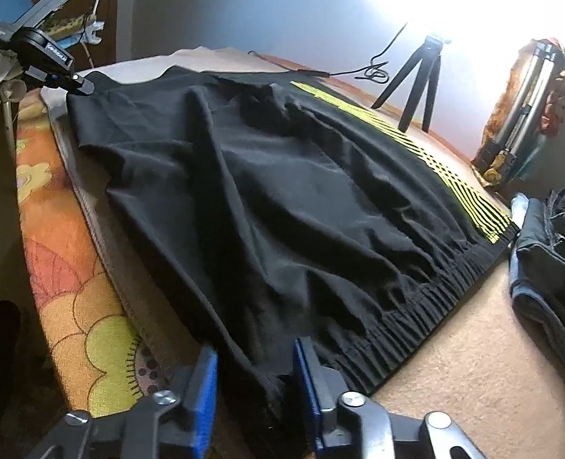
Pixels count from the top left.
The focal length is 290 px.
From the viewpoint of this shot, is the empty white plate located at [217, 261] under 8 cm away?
I can't spot any empty white plate.
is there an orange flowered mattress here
Yes
